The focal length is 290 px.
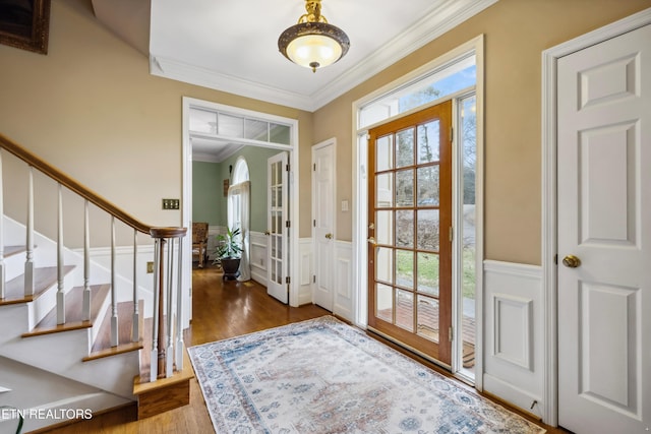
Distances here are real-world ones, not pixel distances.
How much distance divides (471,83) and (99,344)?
118 inches

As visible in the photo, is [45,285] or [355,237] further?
[355,237]

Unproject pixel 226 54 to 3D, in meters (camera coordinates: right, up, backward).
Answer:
(-0.94, 1.55, -2.79)

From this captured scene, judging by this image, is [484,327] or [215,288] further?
[215,288]

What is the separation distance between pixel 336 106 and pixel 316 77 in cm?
38

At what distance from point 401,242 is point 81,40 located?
333cm

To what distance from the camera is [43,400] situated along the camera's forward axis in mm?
1645

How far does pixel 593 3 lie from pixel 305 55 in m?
1.61

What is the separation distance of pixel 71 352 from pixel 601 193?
116 inches

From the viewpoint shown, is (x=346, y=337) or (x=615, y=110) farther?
(x=346, y=337)

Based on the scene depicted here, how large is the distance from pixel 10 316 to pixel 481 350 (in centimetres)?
273

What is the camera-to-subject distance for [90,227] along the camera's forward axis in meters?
2.58

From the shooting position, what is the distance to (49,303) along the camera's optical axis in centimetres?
183

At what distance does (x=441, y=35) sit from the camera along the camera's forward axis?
7.28 ft

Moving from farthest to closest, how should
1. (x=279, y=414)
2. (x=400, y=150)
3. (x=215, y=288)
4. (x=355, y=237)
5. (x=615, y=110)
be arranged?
(x=215, y=288)
(x=355, y=237)
(x=400, y=150)
(x=279, y=414)
(x=615, y=110)

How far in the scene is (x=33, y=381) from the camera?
1629mm

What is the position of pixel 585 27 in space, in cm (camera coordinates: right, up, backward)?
(133, 97, -150)

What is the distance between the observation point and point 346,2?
209 centimetres

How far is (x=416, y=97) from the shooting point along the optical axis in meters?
2.54

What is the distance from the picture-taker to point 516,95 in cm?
177

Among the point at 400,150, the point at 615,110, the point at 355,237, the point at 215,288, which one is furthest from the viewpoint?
the point at 215,288

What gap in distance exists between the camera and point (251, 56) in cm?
282

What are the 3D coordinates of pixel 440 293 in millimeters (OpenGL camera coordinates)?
(876, -579, -2227)
